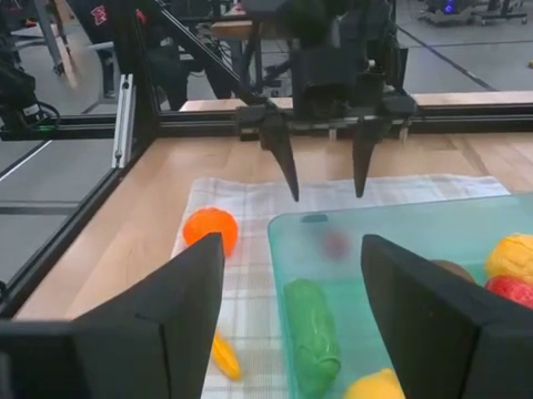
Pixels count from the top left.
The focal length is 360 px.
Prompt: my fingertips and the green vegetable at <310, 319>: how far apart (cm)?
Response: 16.0 centimeters

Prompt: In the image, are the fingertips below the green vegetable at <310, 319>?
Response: no

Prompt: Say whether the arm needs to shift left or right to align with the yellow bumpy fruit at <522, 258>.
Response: right

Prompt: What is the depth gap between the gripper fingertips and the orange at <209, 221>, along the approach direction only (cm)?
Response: 21.5 centimeters

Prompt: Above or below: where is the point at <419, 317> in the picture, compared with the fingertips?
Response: below

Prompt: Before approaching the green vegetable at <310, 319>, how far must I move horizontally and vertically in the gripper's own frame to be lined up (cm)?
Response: right by 2.7 centimeters and down by 11.3 centimeters

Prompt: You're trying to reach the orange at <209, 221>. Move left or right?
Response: left

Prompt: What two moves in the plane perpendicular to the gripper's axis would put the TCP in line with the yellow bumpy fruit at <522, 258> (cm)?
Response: right by 18.7 centimeters and down by 8.1 centimeters

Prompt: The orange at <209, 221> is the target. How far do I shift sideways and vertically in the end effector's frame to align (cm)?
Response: left by 5.5 centimeters and down by 8.5 centimeters

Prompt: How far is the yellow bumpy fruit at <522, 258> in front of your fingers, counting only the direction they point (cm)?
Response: 13.7 centimeters

